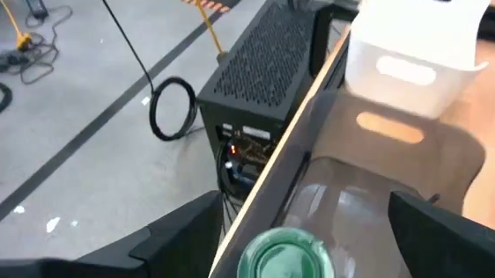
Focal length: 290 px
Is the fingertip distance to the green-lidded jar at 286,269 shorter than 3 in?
Yes
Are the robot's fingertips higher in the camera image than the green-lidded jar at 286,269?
Yes
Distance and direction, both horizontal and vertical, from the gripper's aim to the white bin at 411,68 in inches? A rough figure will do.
Right 5 in, up 2 in
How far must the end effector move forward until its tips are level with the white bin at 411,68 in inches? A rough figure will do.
8 in
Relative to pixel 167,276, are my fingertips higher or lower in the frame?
Higher
